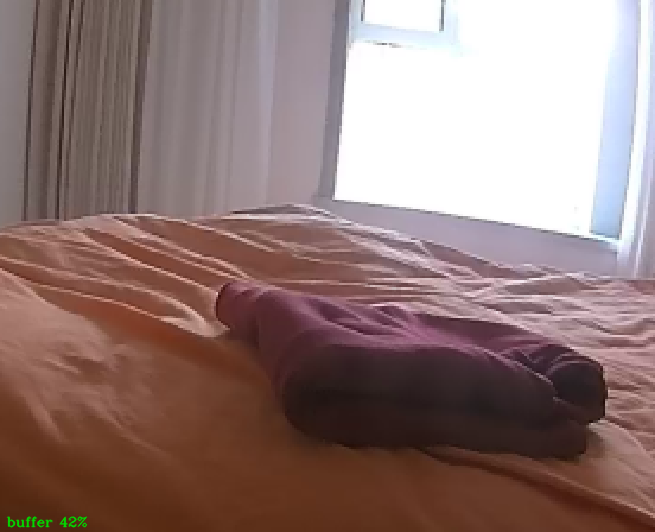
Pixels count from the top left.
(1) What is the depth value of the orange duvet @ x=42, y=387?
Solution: 0.40 metres
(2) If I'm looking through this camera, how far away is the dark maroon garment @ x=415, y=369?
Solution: 0.39 metres
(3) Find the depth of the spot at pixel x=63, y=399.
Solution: 0.40 metres
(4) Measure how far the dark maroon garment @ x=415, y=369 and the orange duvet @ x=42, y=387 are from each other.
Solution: 0.23 metres
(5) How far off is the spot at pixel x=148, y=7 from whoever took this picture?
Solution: 2.99 metres
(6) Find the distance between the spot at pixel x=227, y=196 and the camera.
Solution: 3.08 metres
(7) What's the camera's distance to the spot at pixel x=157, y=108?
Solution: 3.05 metres
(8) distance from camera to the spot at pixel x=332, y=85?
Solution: 3.12 metres
